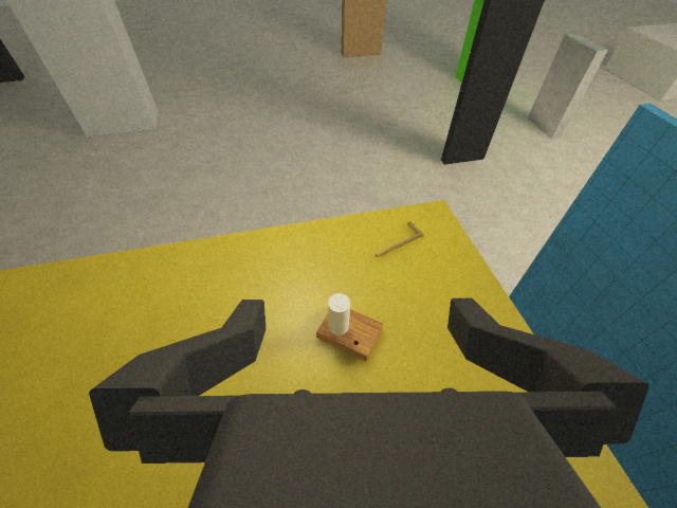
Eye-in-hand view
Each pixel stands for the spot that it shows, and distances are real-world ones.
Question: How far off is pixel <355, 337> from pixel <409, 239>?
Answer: 17.9 cm

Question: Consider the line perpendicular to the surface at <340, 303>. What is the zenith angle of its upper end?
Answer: 0 deg

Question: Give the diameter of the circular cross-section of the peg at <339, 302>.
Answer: 2.3 cm

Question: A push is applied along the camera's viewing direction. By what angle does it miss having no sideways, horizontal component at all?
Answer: 41 deg

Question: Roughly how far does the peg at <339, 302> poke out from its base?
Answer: 5.0 cm

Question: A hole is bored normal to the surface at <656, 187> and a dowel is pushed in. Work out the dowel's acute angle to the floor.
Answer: 0 deg

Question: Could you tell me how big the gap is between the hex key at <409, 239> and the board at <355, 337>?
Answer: 9.8 cm

